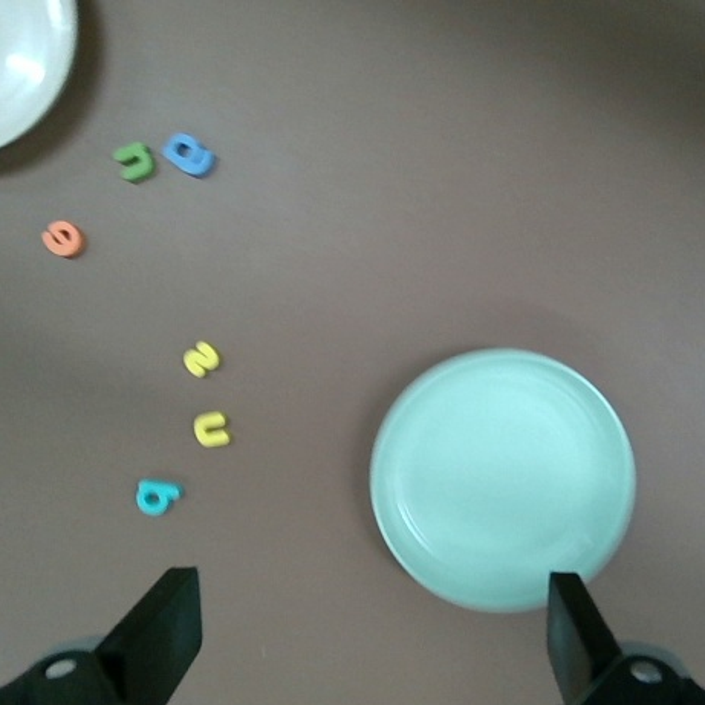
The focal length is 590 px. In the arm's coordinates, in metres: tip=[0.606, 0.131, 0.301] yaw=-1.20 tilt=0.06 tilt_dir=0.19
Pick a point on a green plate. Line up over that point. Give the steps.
Green plate: at (505, 479)
Going straight down, the gripper lands at: (396, 427)
Error right in the picture ≈ 0.084 m
Error up in the picture ≈ -0.047 m
Picture right, in the arm's axes = (cos(yaw), sin(yaw)) = (cos(-1.20), sin(-1.20)) = (0.362, -0.932)
Picture up, in the arm's axes = (-sin(yaw), cos(yaw)) = (0.932, 0.362)
Move = error right · picture right + error up · picture up = 0.084 · (0.362, -0.932) + (-0.047) · (0.932, 0.362) = (-0.013, -0.095) m
Goal = tip + move = (0.606, 0.131) + (-0.013, -0.095) = (0.593, 0.036) m
Length of the move = √((-0.013)² + (-0.095)²) = 0.096 m
Lined up before the move (within 0.02 m)? 0.096 ≥ 0.02, so no
